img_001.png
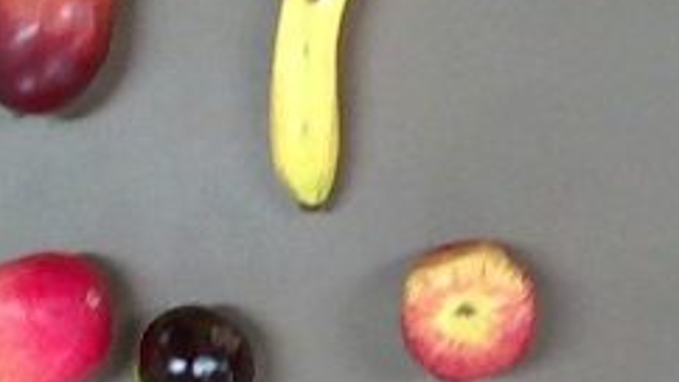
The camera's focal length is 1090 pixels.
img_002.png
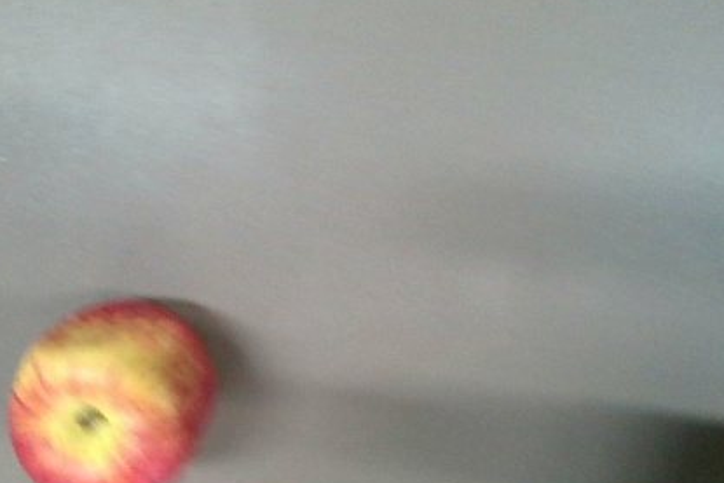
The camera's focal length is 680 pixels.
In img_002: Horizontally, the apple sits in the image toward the left.
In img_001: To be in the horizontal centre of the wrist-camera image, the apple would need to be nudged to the left.
